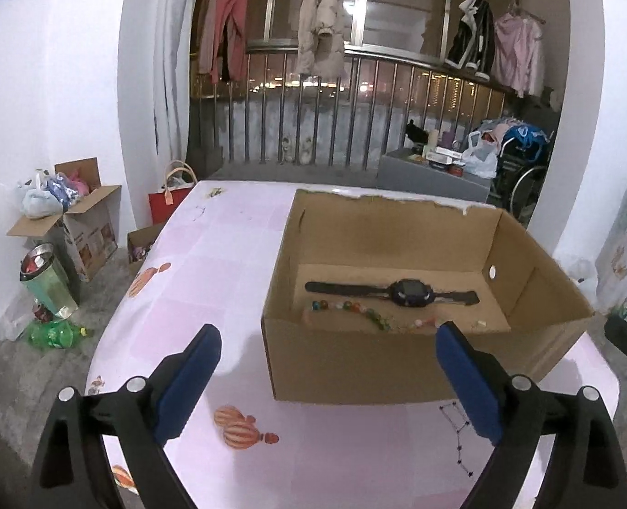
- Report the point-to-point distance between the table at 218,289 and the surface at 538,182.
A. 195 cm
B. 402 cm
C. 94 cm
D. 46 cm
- A. 195 cm
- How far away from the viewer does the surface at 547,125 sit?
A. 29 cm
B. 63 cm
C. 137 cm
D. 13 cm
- C. 137 cm
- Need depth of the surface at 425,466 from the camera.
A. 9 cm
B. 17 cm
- B. 17 cm
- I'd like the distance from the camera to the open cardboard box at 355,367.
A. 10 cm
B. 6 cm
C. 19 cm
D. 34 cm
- C. 19 cm
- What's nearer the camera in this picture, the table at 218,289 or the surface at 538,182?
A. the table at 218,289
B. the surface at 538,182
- A. the table at 218,289
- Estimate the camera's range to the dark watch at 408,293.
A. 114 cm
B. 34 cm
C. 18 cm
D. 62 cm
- B. 34 cm
